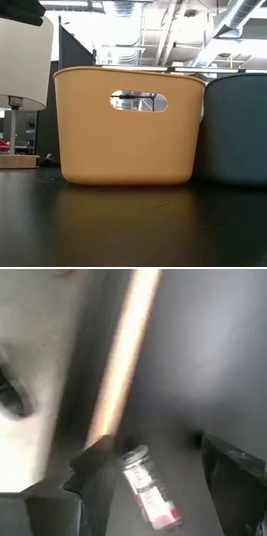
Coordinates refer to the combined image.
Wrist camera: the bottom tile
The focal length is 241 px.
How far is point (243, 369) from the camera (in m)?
0.12
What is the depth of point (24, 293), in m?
0.64
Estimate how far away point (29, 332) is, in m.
0.66
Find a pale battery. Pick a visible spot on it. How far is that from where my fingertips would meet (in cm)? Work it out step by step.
Where the fingertips would meet: pixel (159, 444), depth ≈ 10.9 cm
Pale battery: pixel (148, 490), depth ≈ 11.7 cm
Ahead = object depth − fingertip depth = 11.7 − 10.9 = 0.8 cm
Right of the fingertips ≈ -0.5 cm
Down from the fingertips ≈ 2.4 cm
Straight-line distance = √(ahead² + right² + down²) = √(0.8² + (-0.5)² + 2.4²) = 2.6 cm
